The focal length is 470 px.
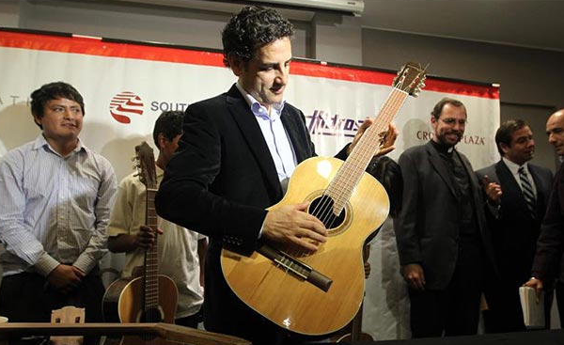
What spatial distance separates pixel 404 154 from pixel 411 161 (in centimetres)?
9

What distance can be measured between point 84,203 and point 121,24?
1.98m

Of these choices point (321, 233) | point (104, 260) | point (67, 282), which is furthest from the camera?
point (104, 260)

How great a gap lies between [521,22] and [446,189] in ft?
8.17

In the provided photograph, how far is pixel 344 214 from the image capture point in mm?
1364

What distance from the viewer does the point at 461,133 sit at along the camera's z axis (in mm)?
3241

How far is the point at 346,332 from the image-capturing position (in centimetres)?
277

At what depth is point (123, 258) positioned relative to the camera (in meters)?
2.97

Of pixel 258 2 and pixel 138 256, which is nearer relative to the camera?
pixel 138 256

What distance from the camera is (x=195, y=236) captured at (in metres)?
2.85

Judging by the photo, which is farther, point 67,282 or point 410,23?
point 410,23

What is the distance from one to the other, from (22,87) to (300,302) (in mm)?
2563

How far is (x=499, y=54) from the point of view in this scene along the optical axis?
5051mm

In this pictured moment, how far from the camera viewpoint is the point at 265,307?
1.17 meters

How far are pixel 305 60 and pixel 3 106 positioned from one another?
199cm

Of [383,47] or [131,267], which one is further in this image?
[383,47]

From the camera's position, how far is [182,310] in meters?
2.67

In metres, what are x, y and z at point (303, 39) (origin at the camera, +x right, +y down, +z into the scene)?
(0.20, -1.22, 4.37)

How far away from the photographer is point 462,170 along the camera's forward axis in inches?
126

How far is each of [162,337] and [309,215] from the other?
47 cm

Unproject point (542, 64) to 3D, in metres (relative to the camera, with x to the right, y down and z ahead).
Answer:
(2.85, -1.18, 5.19)

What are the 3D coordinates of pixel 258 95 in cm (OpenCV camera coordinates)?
(-7, -22, 138)

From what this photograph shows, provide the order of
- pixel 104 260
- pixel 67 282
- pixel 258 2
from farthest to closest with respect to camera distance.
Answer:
pixel 258 2 > pixel 104 260 > pixel 67 282
